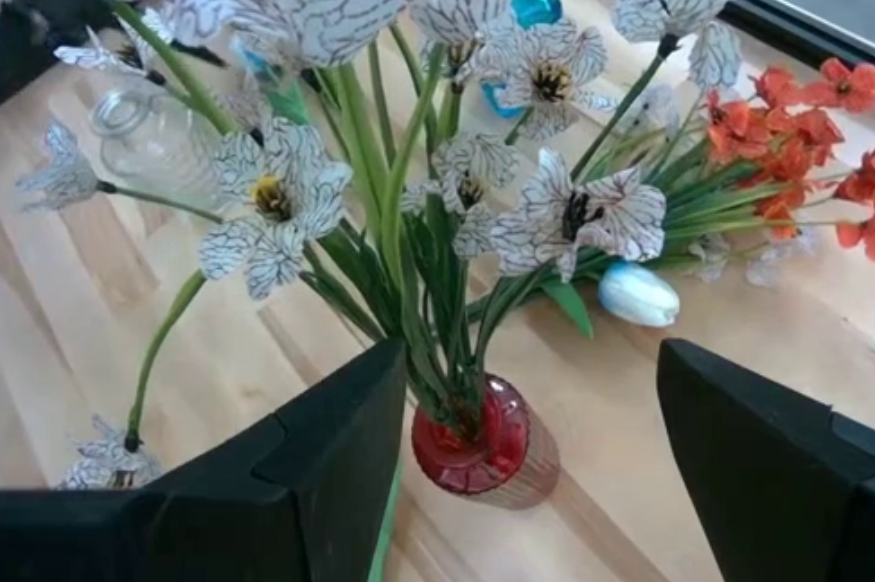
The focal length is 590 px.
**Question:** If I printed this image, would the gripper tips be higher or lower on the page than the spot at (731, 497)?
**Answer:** Higher

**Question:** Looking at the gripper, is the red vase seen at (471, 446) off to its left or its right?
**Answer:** Left

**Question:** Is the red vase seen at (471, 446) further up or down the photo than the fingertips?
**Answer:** Down

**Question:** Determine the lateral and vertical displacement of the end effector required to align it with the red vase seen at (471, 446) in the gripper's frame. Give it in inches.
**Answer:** 0.7 in to the left and 3.6 in down

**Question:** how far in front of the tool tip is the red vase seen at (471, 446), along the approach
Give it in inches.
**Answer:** 3.8 in

